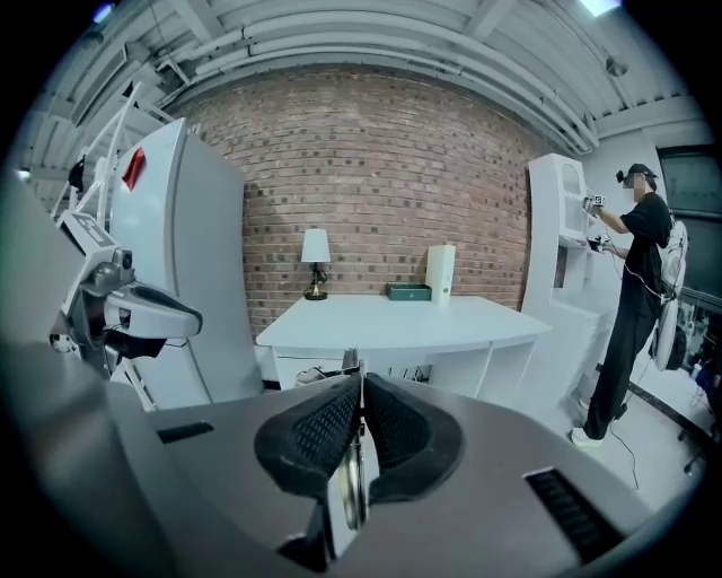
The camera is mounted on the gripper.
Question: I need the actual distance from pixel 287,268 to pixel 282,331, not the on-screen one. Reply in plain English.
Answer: I'd say 22.6 in.

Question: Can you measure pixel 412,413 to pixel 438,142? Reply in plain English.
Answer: Around 57.2 in.

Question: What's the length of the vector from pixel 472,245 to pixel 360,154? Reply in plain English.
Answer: Just about 38.2 in.

